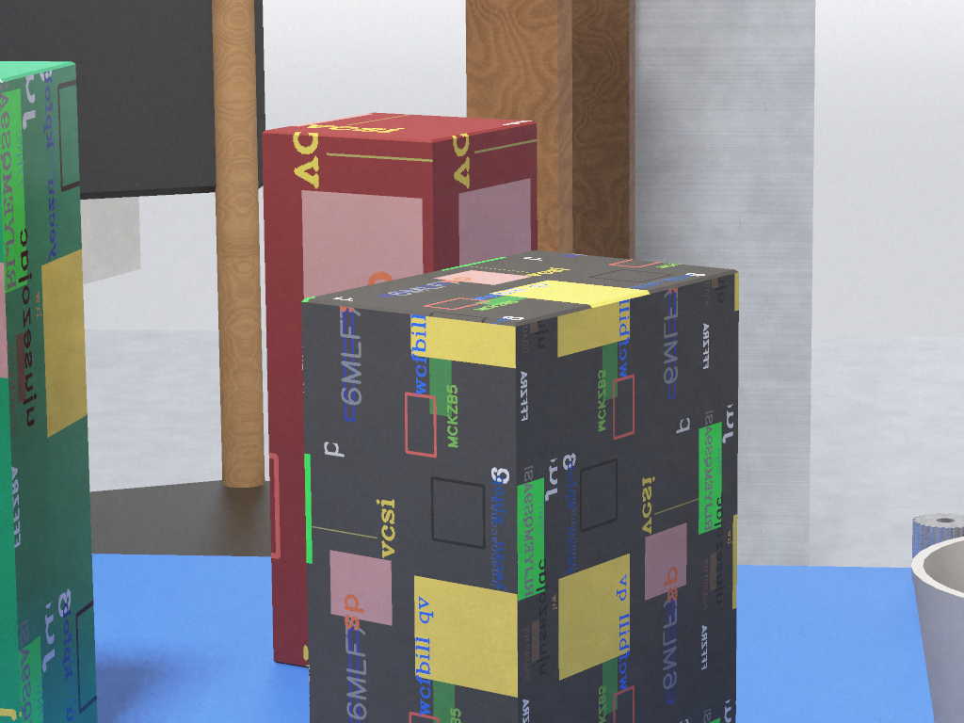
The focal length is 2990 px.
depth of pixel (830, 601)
3.5ft
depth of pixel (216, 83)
6.3ft
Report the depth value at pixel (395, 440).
2.4ft
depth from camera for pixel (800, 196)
10.7ft
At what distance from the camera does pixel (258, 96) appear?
6.3ft
